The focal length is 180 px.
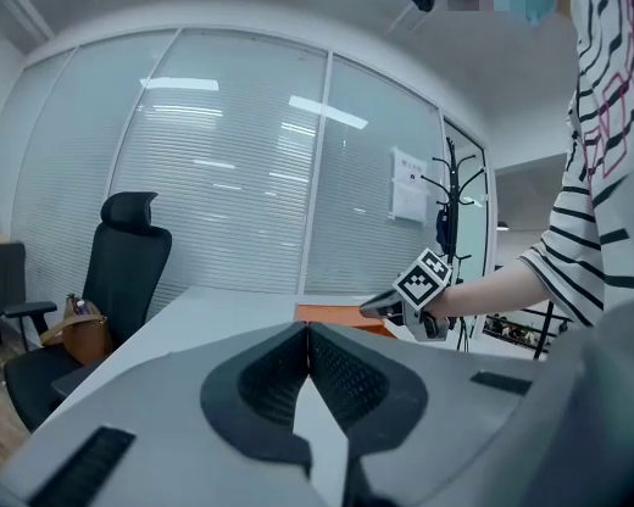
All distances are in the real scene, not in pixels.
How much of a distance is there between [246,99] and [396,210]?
1.137m

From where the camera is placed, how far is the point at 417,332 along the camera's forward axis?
12.89 inches

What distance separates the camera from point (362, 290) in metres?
1.109

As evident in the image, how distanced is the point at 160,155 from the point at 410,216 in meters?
1.543

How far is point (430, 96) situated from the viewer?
1227 mm

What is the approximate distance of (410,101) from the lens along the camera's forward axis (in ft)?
3.709

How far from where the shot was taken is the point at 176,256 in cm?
76.5

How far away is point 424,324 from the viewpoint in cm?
31.7

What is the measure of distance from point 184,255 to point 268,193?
20.61 inches

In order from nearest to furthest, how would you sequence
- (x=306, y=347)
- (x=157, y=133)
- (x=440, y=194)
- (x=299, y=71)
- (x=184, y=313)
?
(x=306, y=347) < (x=184, y=313) < (x=157, y=133) < (x=299, y=71) < (x=440, y=194)

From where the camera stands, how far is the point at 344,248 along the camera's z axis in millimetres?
1042

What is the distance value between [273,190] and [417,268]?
0.786 m

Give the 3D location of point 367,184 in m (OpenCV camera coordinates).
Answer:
(0.313, -0.416, 1.054)

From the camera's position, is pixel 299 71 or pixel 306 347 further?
pixel 299 71

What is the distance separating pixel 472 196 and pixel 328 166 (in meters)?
1.686

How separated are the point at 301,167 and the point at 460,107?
209.1 cm

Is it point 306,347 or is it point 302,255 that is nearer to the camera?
point 306,347

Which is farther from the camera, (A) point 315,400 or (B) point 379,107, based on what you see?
(B) point 379,107

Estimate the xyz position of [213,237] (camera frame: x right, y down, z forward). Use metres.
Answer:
(-0.499, -0.072, 0.816)

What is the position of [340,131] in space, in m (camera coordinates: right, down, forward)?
(0.152, -0.739, 0.968)

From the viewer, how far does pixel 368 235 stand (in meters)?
1.087

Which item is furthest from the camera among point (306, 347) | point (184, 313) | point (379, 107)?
point (379, 107)

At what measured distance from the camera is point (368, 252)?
1097 mm
